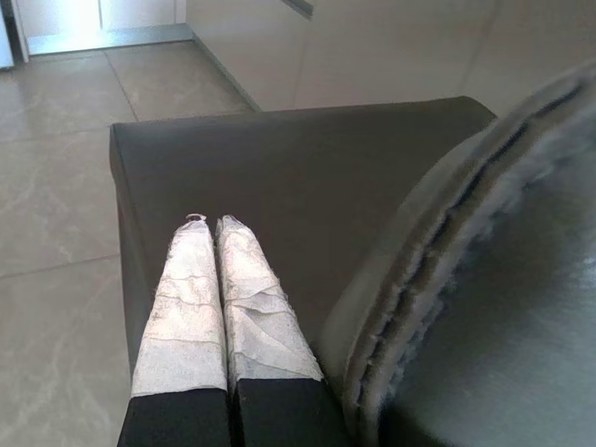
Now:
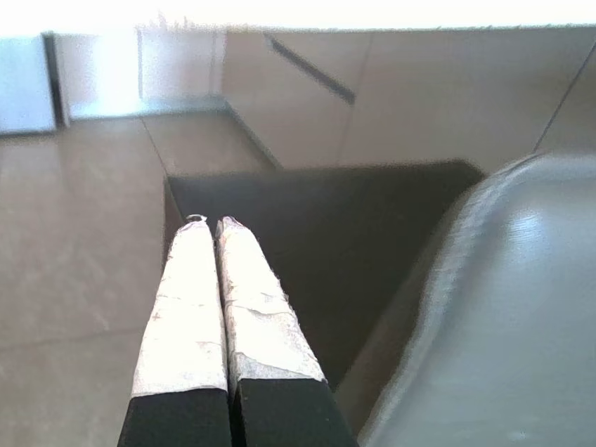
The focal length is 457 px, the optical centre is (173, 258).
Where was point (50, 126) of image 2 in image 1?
[8, 63]
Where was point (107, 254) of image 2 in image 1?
[69, 188]
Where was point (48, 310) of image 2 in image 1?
[10, 245]
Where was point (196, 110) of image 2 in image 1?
[162, 40]
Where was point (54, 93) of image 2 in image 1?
[10, 28]
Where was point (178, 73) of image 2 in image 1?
[140, 0]
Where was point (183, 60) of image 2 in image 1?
out of view
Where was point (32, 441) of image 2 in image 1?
out of view
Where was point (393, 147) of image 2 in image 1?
[348, 56]
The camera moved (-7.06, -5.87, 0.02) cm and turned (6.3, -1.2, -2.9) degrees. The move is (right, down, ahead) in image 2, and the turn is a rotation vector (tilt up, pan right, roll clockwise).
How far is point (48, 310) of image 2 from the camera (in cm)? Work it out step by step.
Match in image 1: (10, 245)
Lens distortion: small
Corrected for the turn = (10, 245) rotated by (-6.3, 1.2, 2.9) degrees = (20, 287)
Parallax in x = 20 − 48 = -28 px
Pixels from centre = 20 − 173 = -153 px
Depth = (focal length × move right − pixels from centre × move ahead) / parallax = (457 × (-7.06) − (-153) × 0.02) / (-28) = (-3226.42 − (-3.06)) / (-28) = -3223.36 / (-28) = 115.1 cm
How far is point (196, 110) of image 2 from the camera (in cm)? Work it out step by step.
Match in image 1: (162, 40)
Lens distortion: small
Corrected for the turn = (162, 40) rotated by (-6.3, 1.2, 2.9) degrees = (181, 99)
Parallax in x = 181 − 196 = -15 px
Pixels from centre = 181 − 173 = 8 px
Depth = (focal length × move right − pixels from centre × move ahead) / parallax = (457 × (-7.06) − 8 × 0.02) / (-15) = (-3226.42 − 0.16) / (-15) = -3226.58 / (-15) = 215.1 cm
